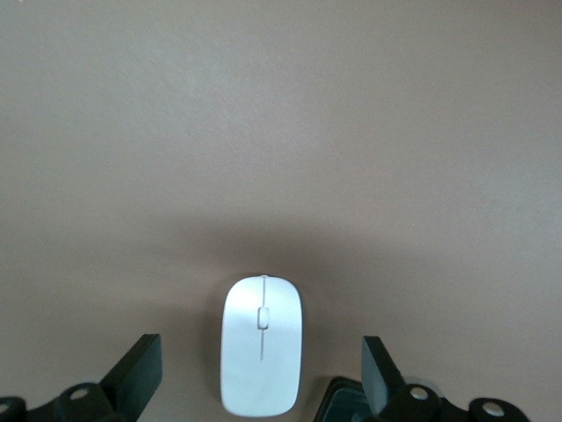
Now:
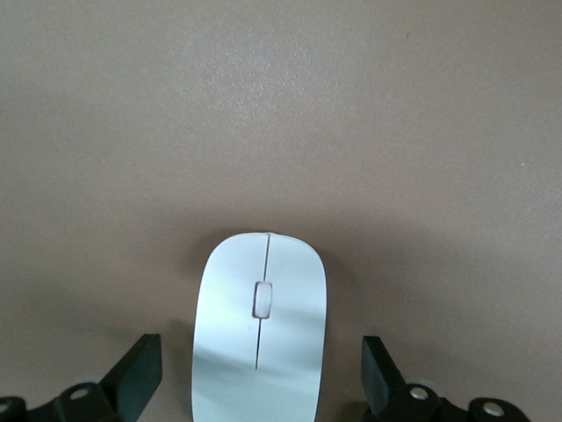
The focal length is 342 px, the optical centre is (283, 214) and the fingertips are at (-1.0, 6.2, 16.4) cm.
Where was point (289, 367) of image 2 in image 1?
[281, 358]
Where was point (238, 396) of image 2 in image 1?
[250, 379]
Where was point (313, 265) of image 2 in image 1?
[293, 295]
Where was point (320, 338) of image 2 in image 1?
[299, 338]
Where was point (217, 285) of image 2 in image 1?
[234, 311]
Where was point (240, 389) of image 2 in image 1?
[251, 374]
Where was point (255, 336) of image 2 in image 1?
[259, 340]
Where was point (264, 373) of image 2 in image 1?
[266, 363]
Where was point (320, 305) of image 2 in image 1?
[298, 319]
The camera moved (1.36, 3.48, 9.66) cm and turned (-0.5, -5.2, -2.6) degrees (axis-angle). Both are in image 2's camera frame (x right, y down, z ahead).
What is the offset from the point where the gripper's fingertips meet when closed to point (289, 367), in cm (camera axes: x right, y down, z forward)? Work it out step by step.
Match in image 1: (281, 358)
Lens distortion: small
Corrected for the turn = (281, 358) rotated by (0.5, 5.2, 2.6) degrees = (306, 355)
Parallax in x = 306 - 289 = 17 px
Pixels from centre = 306 - 283 = 23 px
Depth = (focal length * move right - pixels from centre * move ahead) / parallax = (342 * 1.36 - 23 * 9.66) / 17 = (465.12 - 222.18) / 17 = 242.94 / 17 = 14.3 cm
Right of the camera = (x - centre x) * depth / focal length = (289 - 283) * 14.3 / 342 = 0.3 cm
Down from the camera = (y - centre y) * depth / focal length = (367 - 214) * 14.3 / 342 = 6.4 cm
Offset = (right, down, depth) - fingertips = (0.3, 6.4, 14.3) - (-1.0, 6.2, 16.4) = (1.3, 0.2, -2.1) cm
Between the fingers? yes
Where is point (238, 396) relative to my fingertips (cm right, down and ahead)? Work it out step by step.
Match in image 1: (250, 379)
Lens distortion: small
Corrected for the turn = (250, 379) rotated by (0.5, 5.2, 2.6) degrees = (274, 373)
Parallax in x = 274 - 238 = 36 px
Pixels from centre = 274 - 283 = -9 px
Depth = (focal length * move right - pixels from centre * move ahead) / parallax = (342 * 1.36 - (-9) * 9.66) / 36 = (465.12 - (-86.94)) / 36 = 552.06 / 36 = 15.3 cm
Right of the camera = (x - centre x) * depth / focal length = (238 - 283) * 15.3 / 342 = -2.0 cm
Down from the camera = (y - centre y) * depth / focal length = (396 - 214) * 15.3 / 342 = 8.1 cm
Offset = (right, down, depth) - fingertips = (-2.0, 8.1, 15.3) - (-1.0, 6.2, 16.4) = (-1.0, 1.9, -1.1) cm
Between the fingers? no
